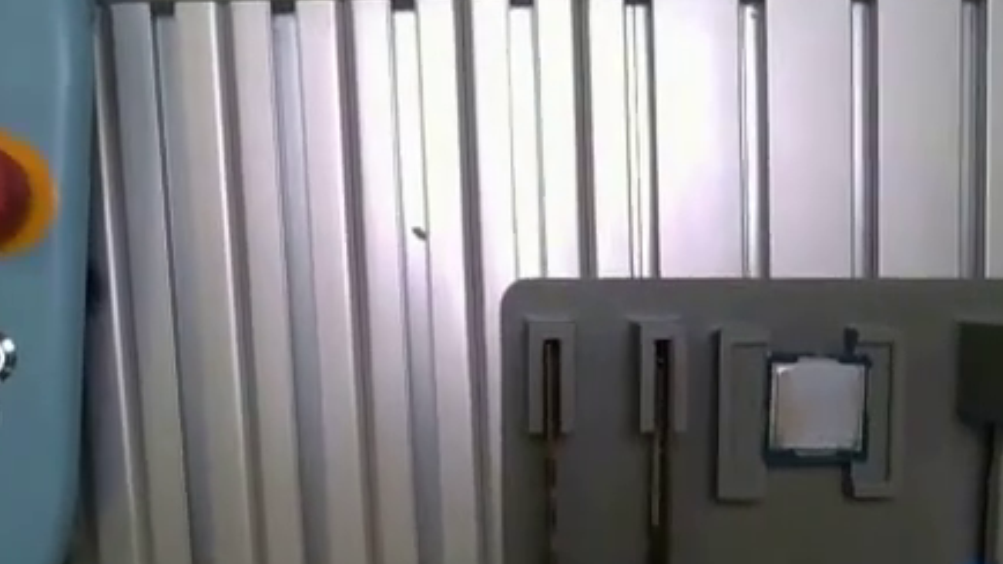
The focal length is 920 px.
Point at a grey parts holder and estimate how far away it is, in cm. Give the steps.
Location: (847, 548)
Endpoints: (504, 535), (983, 535)
Size in the image = 983 − 504 = 479 px
True size ≈ 17.1 cm
Distance from the camera = focal length × true size ÷ size in the image = 920 × 17.1 ÷ 479 = 32.8 cm
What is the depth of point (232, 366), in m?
0.32
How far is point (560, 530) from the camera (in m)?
0.32
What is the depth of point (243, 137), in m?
0.31
